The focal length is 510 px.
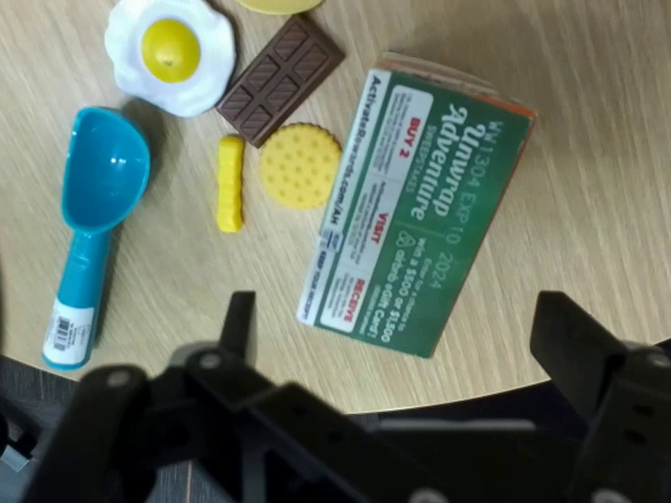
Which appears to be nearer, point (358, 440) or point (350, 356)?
point (358, 440)

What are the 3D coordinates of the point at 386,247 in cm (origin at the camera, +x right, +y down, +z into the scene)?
(1.6, -0.1, 16.8)

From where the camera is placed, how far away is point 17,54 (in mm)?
270

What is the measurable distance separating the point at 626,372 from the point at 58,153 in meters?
0.298

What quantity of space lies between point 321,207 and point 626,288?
0.576 ft

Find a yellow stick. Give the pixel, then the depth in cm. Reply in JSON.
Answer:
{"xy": [231, 185], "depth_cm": 28.1}

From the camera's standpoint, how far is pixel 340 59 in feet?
0.841

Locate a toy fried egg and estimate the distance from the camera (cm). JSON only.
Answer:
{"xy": [171, 52], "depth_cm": 25.4}

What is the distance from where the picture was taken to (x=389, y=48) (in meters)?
0.258

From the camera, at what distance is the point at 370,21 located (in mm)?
254

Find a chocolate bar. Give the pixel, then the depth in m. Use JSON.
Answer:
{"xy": [280, 79], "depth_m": 0.258}

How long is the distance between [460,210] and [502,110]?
3.1 centimetres

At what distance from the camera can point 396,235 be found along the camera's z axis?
0.166 meters

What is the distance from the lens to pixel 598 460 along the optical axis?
0.081 meters

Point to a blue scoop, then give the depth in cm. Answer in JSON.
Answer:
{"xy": [100, 175], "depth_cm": 27.5}

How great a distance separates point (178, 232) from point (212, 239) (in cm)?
2.1

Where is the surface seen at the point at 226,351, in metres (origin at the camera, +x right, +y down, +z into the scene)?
(-0.025, 0.023, 0.118)

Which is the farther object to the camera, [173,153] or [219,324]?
[219,324]

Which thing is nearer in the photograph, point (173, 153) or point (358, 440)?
point (358, 440)

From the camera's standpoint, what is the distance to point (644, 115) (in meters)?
0.263

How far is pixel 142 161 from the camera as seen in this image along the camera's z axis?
0.879 ft

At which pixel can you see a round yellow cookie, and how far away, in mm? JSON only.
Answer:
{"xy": [301, 168], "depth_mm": 278}
